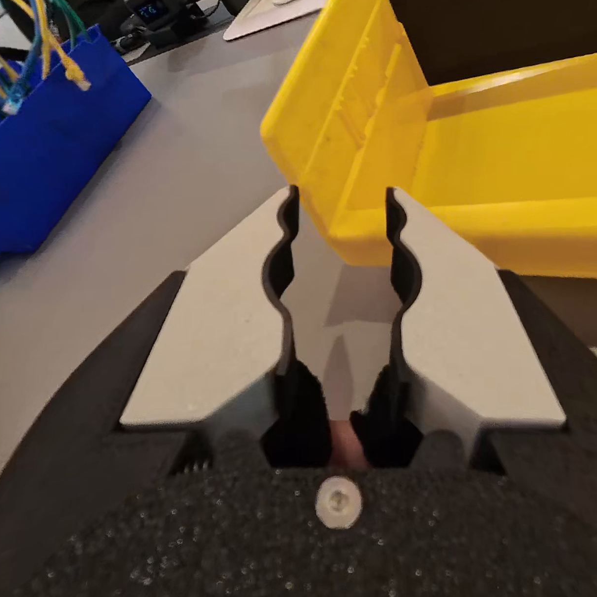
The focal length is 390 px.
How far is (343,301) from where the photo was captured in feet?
0.710

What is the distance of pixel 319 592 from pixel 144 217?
1.258 ft

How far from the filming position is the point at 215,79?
468 mm

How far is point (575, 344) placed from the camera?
0.072m

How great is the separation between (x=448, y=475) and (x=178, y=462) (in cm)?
3.9

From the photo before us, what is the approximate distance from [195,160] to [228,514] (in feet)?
1.258

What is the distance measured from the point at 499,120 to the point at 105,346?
8.76 inches

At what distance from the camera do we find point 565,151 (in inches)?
6.75

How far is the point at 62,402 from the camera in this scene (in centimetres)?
7.5

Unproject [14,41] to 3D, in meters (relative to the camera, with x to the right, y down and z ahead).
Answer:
(-3.084, -2.857, 4.312)

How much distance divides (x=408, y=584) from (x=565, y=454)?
0.030 metres

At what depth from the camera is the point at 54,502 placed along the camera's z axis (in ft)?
0.208

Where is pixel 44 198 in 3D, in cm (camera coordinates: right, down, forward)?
(-28.7, -12.1, 47.9)

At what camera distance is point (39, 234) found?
478 mm

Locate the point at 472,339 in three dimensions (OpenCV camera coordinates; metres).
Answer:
(0.034, 0.007, 0.075)

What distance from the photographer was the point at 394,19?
7.85 inches

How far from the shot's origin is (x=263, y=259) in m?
0.098
